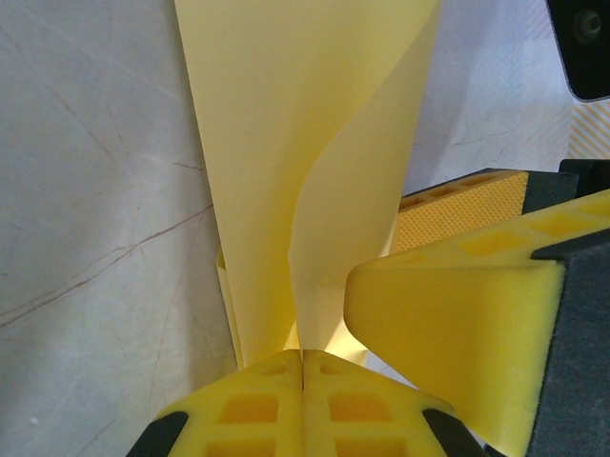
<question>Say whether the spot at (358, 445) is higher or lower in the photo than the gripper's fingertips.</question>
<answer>lower</answer>
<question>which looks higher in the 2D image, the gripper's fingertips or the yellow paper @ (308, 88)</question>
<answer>the yellow paper @ (308, 88)</answer>
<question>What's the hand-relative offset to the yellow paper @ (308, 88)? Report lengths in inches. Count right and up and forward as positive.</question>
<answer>(+0.1, +2.5, +1.2)</answer>
